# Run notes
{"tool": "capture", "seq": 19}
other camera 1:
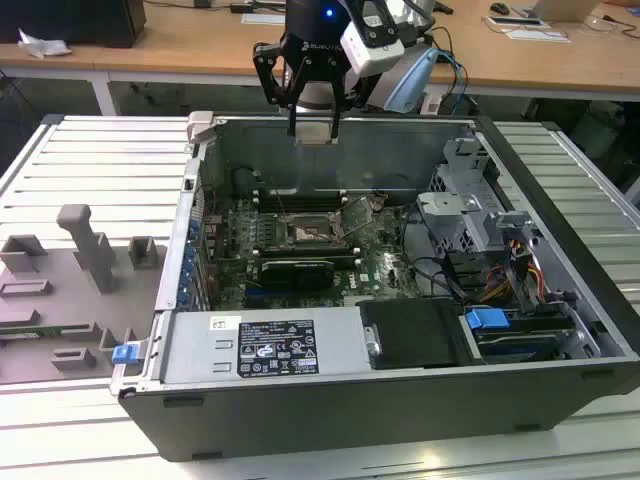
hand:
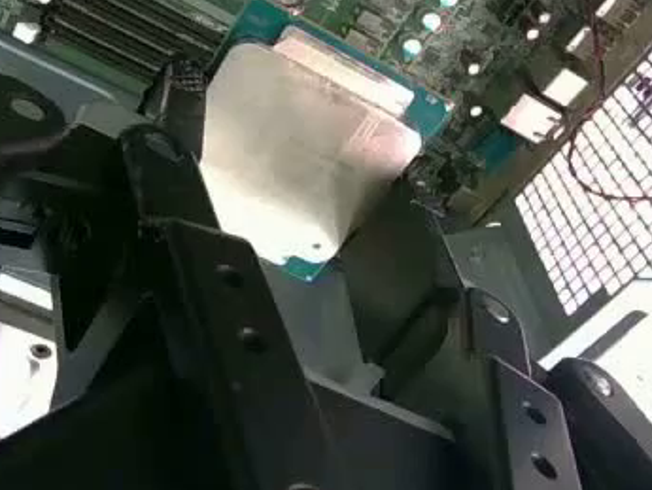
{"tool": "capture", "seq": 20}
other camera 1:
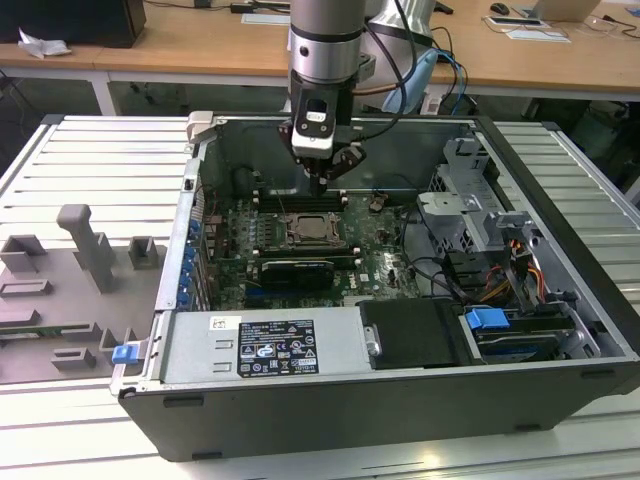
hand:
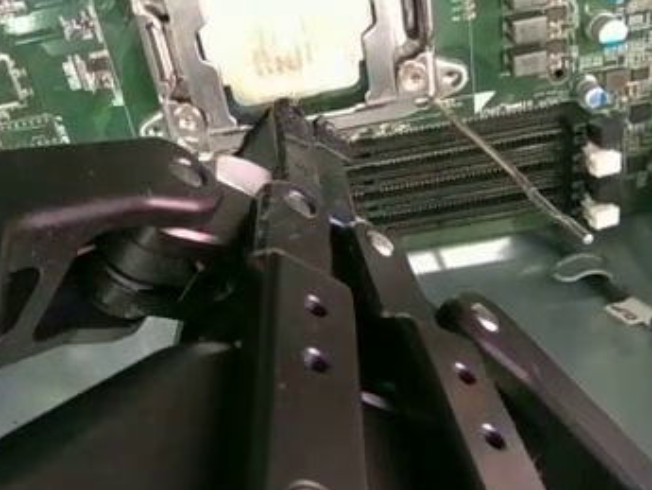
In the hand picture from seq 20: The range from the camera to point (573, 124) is 23.4 centimeters.
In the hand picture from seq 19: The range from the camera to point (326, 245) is 15.1 centimeters.
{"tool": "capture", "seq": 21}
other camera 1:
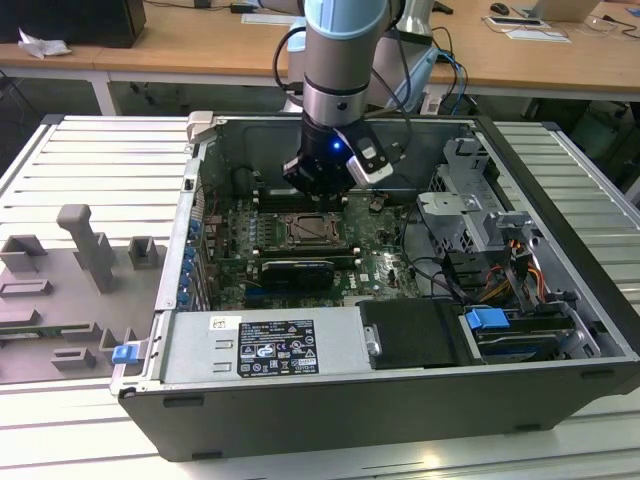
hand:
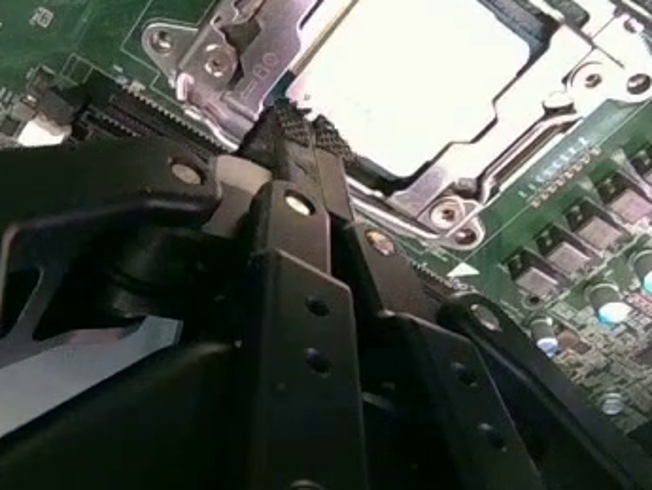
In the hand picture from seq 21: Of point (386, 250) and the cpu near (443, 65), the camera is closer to point (386, 250).
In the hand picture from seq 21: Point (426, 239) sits 20.1 centimeters from the camera.
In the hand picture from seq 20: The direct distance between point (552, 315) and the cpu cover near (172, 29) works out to 14.4 centimeters.
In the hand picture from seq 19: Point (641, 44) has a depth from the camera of 31.1 centimeters.
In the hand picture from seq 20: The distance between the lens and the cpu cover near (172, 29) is 20.8 centimeters.
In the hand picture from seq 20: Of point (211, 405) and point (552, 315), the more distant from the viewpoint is point (552, 315).
